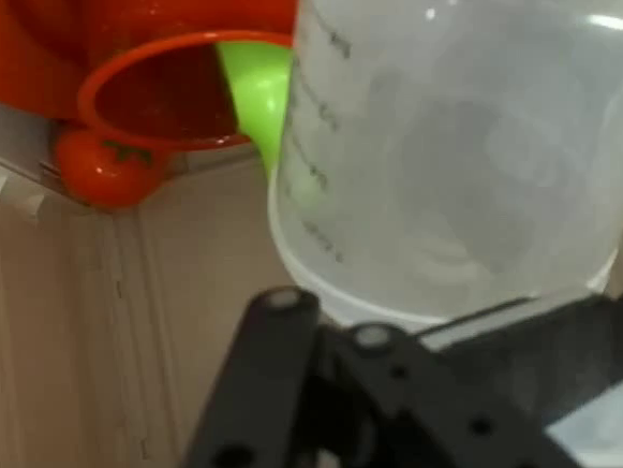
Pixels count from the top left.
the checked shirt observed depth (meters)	not in the image
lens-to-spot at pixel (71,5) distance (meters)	0.348
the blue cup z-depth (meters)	not found
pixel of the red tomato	(109,167)
